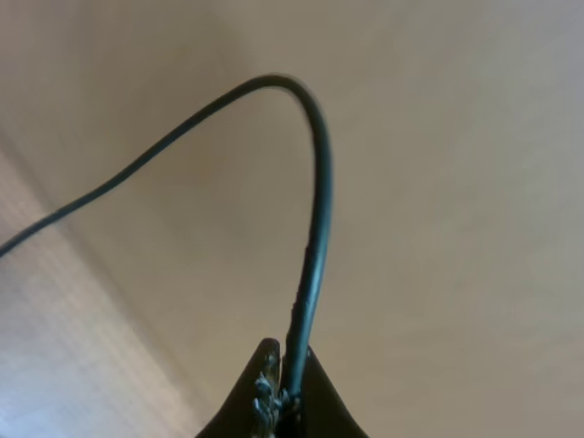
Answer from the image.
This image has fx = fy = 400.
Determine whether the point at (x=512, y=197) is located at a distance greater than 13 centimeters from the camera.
yes
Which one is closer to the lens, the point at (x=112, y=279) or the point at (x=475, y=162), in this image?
the point at (x=475, y=162)
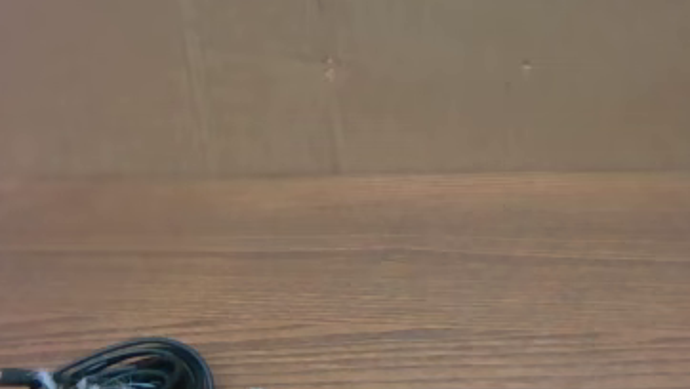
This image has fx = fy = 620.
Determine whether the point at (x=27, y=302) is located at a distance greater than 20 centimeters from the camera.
yes
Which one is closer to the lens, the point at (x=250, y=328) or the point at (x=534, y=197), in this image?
the point at (x=250, y=328)
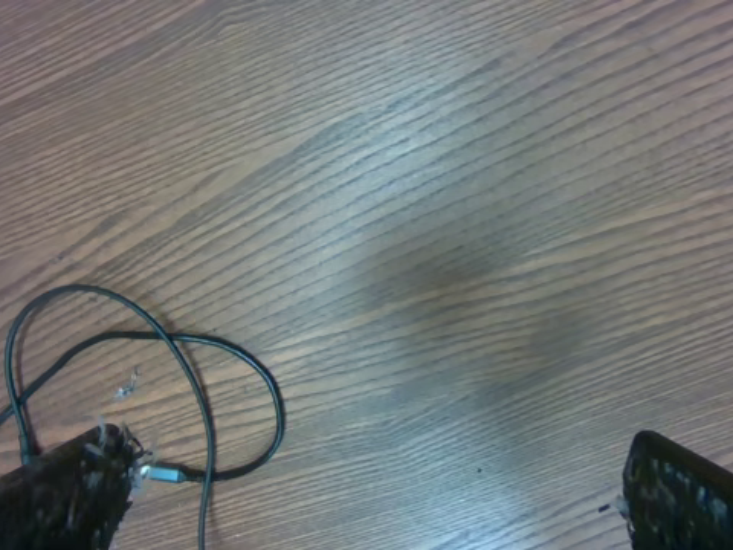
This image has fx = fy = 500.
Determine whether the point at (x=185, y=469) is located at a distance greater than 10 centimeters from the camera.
yes
